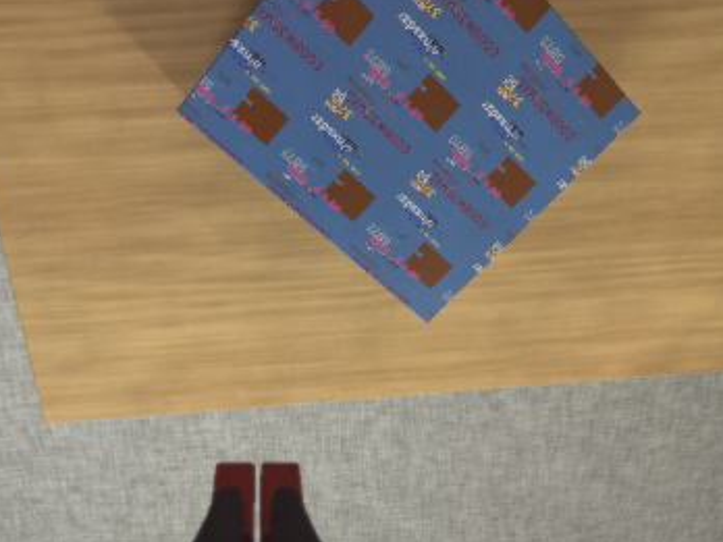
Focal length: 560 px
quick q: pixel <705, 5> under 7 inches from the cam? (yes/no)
No.
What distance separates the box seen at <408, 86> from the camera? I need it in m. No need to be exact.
0.28 metres.
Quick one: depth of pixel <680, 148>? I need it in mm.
403 millimetres.
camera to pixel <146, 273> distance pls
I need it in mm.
356 millimetres.
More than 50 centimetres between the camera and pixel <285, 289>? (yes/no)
No.
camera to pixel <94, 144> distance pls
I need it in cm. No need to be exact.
32 centimetres.
